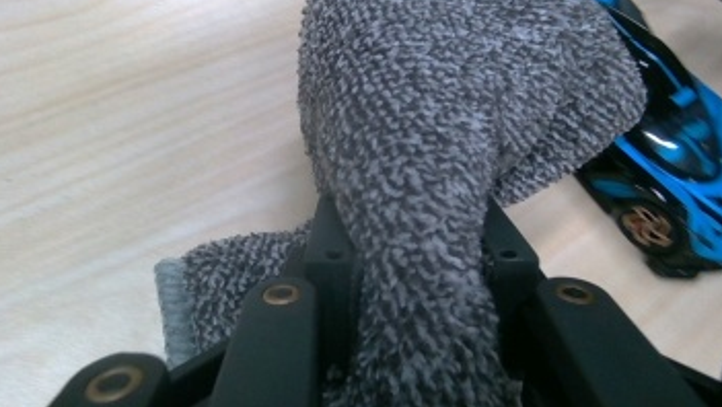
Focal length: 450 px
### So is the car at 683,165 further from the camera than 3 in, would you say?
Yes.

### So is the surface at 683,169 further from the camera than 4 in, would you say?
Yes.

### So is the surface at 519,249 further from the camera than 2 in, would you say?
Yes.

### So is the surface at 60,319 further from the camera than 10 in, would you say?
No.

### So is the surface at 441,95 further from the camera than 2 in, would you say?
Yes.

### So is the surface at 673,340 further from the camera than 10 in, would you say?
No.

